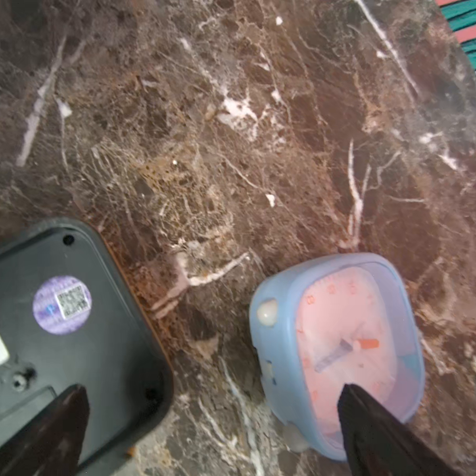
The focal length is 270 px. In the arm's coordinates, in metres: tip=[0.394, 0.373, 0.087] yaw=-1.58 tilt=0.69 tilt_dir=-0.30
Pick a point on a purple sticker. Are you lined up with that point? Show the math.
Purple sticker: at (62, 301)
Going straight down, the gripper lands at: (186, 357)
Error right in the image ≈ -0.061 m
Error up in the image ≈ 0.030 m
Image right, in the arm's axes = (cos(yaw), sin(yaw)) = (cos(-1.58), sin(-1.58)) = (-0.009, -1.000)
Image up, in the arm's axes = (-sin(yaw), cos(yaw)) = (1.000, -0.009)
Move = error right * image right + error up * image up = -0.061 * (-0.009, -1.000) + 0.030 * (1.000, -0.009) = (0.031, 0.061) m
Target = tip + move = (0.394, 0.373) + (0.031, 0.061) = (0.425, 0.434) m
Length of the move = sqrt(0.031^2 + 0.061^2) = 0.068 m
Lined up (within 0.02 m)? 0.068 >= 0.02, so no
